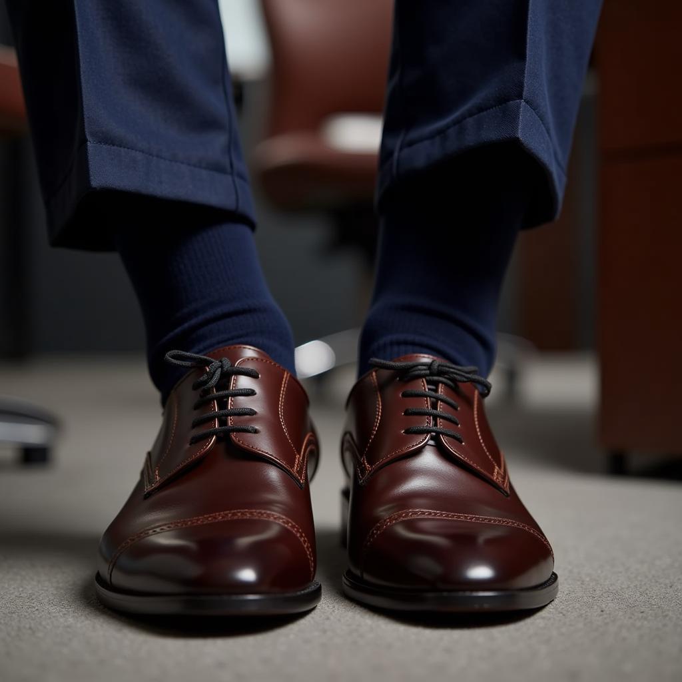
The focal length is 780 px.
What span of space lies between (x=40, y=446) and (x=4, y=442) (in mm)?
43

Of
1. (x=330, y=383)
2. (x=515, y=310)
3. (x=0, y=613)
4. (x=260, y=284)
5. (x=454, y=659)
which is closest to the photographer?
(x=454, y=659)

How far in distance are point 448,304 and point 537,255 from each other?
3185 mm

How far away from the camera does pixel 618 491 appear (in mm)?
840

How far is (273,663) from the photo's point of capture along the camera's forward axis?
37 centimetres

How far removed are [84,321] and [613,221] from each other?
9.14 ft

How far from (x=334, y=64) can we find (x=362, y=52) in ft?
0.25

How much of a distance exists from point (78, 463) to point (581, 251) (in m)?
3.10

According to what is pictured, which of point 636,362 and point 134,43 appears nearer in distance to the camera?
point 134,43

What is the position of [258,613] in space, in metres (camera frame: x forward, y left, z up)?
(0.40, 0.04, -0.14)

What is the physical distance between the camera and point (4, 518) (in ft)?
2.33

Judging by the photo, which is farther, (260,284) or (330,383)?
(330,383)

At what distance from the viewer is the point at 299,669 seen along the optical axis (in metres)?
0.36

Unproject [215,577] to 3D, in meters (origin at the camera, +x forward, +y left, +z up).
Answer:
(0.40, 0.06, -0.12)

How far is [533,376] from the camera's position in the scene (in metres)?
2.48

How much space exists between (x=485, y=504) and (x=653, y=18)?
0.65m

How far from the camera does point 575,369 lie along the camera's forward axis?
2758 mm

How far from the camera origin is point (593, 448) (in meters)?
1.12

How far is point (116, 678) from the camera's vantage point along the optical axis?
354mm

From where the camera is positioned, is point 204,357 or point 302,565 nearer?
point 302,565

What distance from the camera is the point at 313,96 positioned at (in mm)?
1938

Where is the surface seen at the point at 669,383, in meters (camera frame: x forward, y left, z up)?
(0.87, -0.37, -0.05)

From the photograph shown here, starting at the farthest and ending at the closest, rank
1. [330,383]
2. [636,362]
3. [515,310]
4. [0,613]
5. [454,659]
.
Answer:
[515,310]
[330,383]
[636,362]
[0,613]
[454,659]
